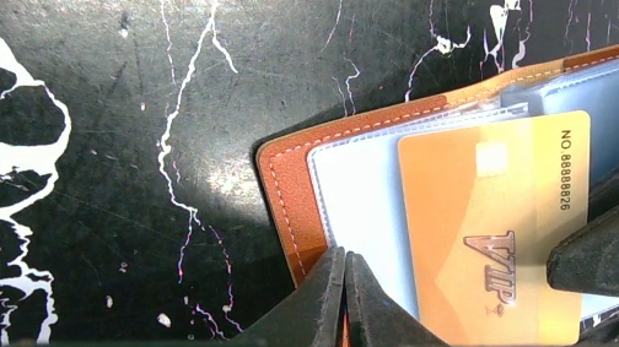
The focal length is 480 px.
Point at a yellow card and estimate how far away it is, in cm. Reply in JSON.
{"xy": [496, 191], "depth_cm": 13.8}
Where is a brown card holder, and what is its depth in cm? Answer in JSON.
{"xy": [280, 157], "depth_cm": 13.3}
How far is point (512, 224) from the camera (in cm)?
14.2
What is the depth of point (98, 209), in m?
0.114
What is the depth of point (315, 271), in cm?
12.2
